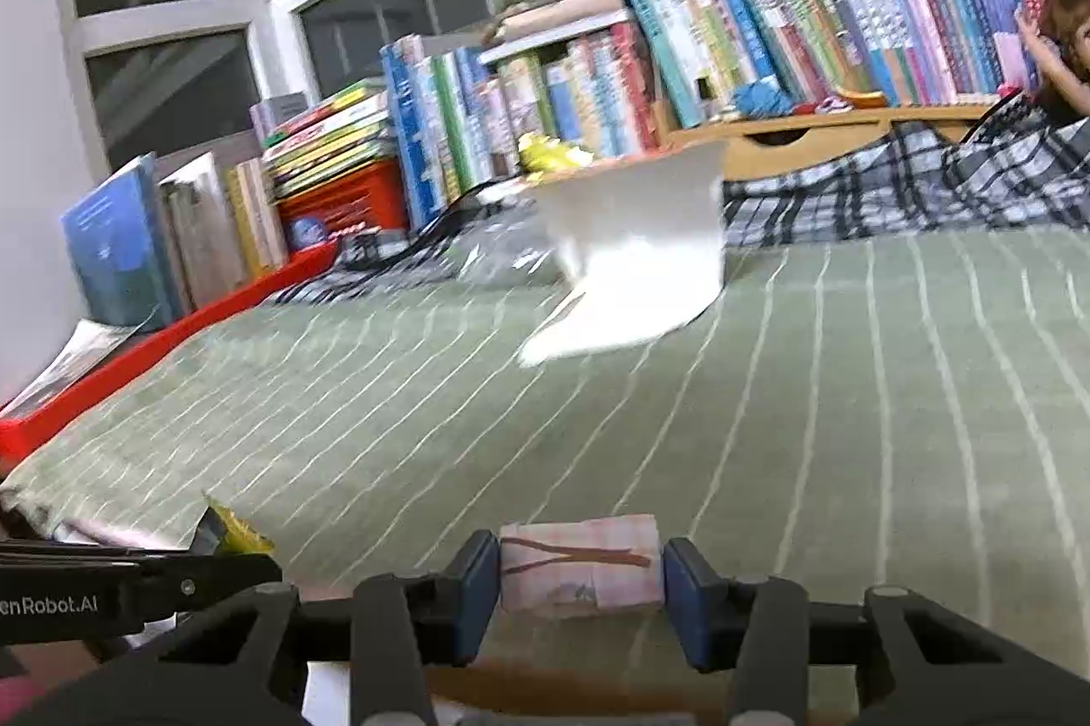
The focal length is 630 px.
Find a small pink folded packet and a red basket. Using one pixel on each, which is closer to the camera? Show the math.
Small pink folded packet: at (578, 563), depth ~ 13.1 cm
Red basket: at (334, 202), depth ~ 83.4 cm
Compare the depths: 13.1 < 83.4
Closer: small pink folded packet
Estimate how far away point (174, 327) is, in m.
0.599
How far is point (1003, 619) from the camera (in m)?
0.131
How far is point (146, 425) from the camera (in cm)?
43.3
